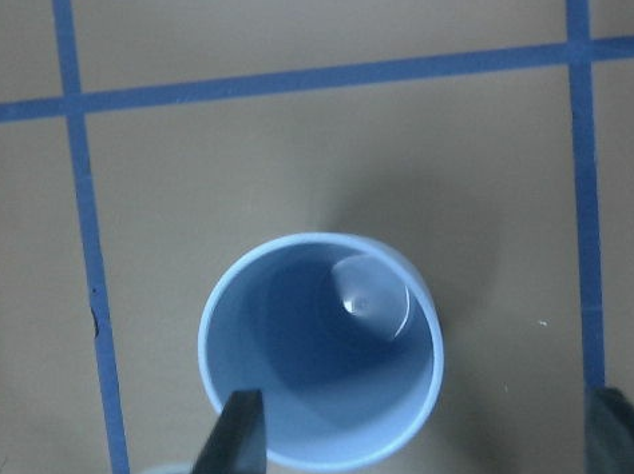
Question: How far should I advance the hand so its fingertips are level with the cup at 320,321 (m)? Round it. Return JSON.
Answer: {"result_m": 0.14}

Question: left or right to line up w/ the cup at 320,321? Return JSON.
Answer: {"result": "left"}

